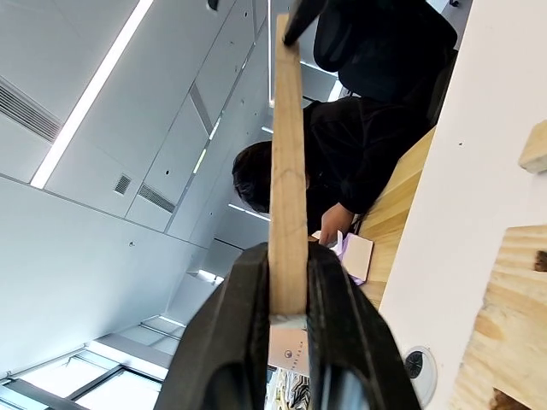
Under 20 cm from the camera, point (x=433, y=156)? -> No.
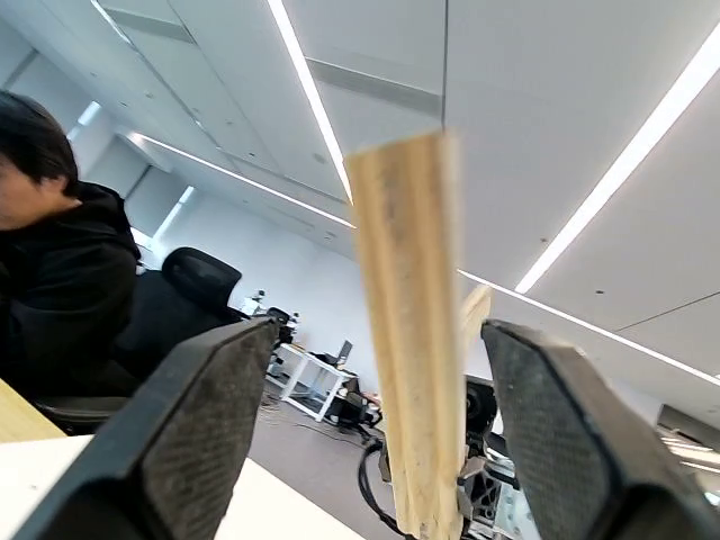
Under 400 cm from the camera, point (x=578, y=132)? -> Yes.
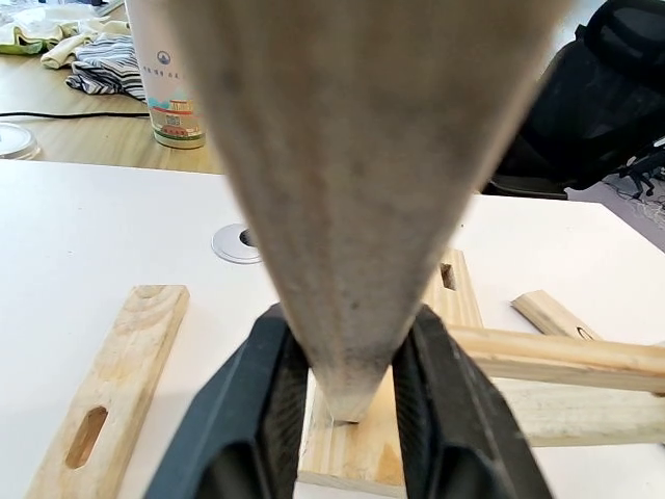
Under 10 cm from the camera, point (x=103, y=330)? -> No.
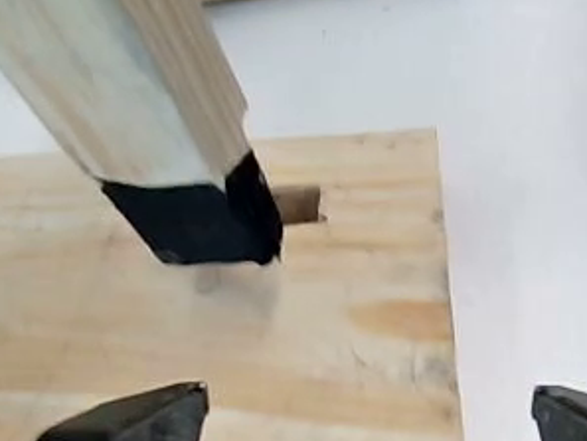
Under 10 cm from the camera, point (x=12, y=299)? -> No.
